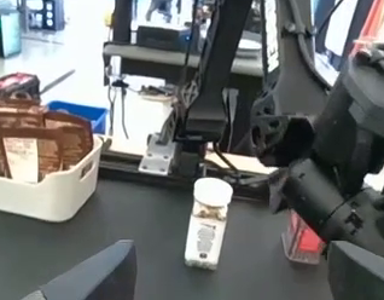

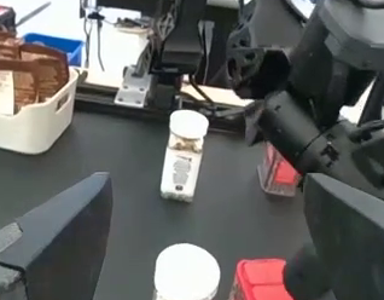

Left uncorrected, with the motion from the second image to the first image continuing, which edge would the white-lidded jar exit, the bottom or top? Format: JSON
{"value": "bottom"}
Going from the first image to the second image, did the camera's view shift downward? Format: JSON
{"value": "yes"}
